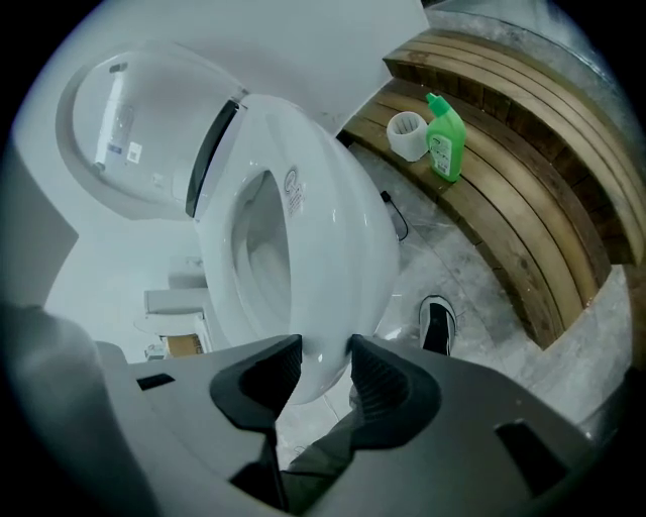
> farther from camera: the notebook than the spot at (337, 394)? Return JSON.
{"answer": null}
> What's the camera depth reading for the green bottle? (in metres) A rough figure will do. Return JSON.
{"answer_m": 0.19}
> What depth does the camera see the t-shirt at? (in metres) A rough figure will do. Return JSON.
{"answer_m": null}
